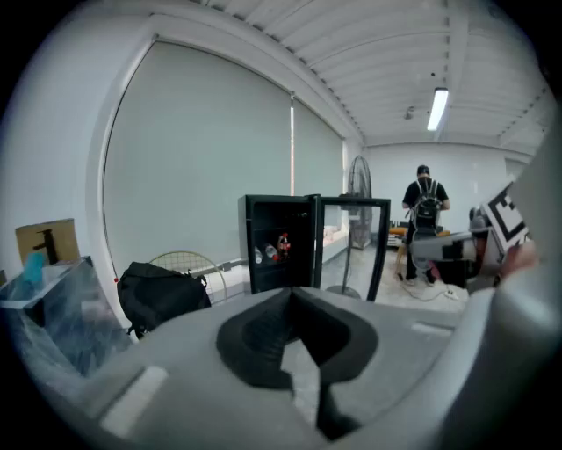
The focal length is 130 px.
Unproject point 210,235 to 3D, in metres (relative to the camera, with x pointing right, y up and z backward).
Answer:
(-0.632, -0.113, -1.036)

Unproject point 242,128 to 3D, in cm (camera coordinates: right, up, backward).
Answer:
(-40.7, 90.9, -109.3)

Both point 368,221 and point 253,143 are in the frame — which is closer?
point 368,221

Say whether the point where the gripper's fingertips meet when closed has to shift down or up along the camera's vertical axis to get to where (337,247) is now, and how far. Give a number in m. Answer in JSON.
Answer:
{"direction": "down", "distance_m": 0.094}

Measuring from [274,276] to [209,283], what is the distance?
21.98 inches

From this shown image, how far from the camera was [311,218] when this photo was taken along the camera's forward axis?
74.3 cm

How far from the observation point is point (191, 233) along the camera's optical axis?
93.0cm

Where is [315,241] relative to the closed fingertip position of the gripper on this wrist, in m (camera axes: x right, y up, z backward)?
(0.166, -0.051, -0.624)

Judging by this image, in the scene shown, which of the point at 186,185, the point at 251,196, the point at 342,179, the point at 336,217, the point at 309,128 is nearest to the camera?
the point at 251,196

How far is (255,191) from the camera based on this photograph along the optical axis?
1288 millimetres

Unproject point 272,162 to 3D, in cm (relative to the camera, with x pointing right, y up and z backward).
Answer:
(-13.6, 67.2, -139.0)

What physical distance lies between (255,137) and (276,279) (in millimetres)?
1361

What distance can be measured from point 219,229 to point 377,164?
13.111 ft

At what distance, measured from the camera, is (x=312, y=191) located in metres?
1.93

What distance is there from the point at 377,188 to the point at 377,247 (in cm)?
331.3

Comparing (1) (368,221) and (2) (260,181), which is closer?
(1) (368,221)

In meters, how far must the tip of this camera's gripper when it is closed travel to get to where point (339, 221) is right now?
0.68

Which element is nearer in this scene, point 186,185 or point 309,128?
point 186,185

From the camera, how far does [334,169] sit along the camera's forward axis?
2.35 metres

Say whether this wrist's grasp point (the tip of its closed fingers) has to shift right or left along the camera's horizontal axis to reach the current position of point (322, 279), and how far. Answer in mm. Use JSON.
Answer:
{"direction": "right", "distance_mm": 234}

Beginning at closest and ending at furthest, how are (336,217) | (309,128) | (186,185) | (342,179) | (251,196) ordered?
(251,196) → (336,217) → (186,185) → (309,128) → (342,179)

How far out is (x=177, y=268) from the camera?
2.390 ft

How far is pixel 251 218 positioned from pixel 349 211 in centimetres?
51.8

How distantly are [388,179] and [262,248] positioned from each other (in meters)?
3.74

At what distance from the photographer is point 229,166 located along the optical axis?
1077mm

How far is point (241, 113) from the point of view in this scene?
1.05m

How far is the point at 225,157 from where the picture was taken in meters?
1.04
